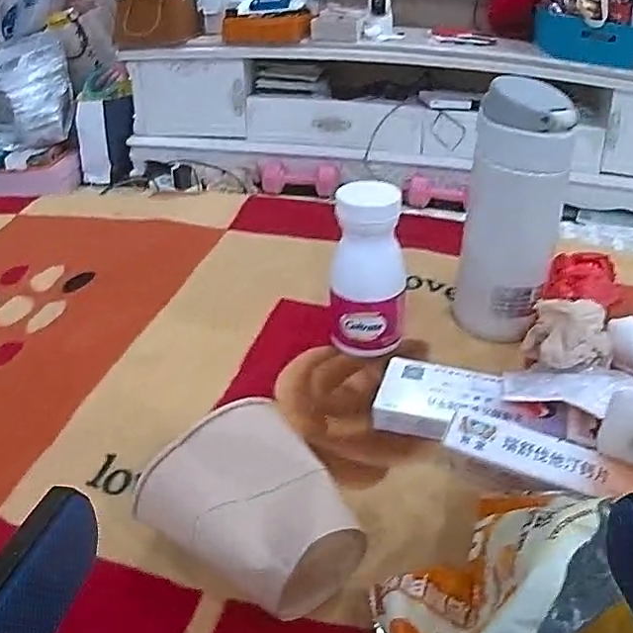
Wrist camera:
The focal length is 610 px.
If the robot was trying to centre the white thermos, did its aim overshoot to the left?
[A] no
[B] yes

B

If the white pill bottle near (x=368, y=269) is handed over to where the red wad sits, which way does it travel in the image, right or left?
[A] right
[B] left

A

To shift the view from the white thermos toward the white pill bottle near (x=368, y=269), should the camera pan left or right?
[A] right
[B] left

B

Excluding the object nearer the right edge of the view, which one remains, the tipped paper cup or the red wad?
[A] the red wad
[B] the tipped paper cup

B

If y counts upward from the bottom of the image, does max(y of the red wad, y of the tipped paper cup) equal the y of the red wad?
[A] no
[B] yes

B

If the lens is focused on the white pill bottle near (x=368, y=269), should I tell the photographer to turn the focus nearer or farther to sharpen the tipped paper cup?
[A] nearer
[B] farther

A

